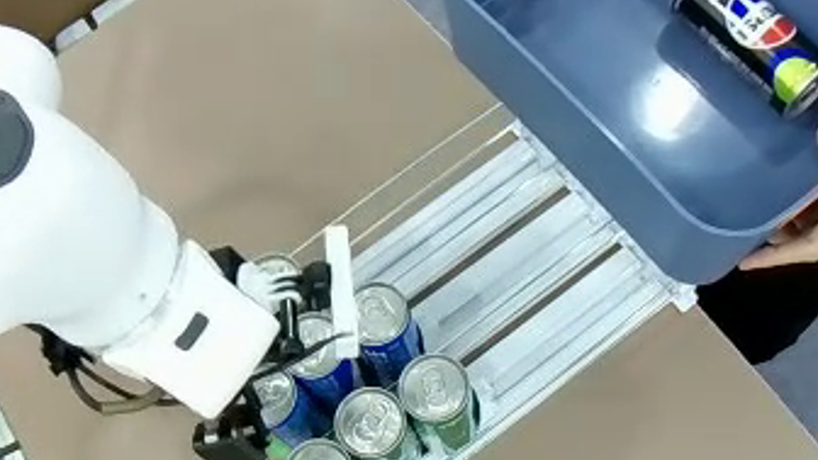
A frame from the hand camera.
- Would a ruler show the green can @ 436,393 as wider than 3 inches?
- No
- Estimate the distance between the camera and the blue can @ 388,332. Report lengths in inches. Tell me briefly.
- It's about 25.4 inches away.
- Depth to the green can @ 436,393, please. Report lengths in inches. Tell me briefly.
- That's 24.8 inches.
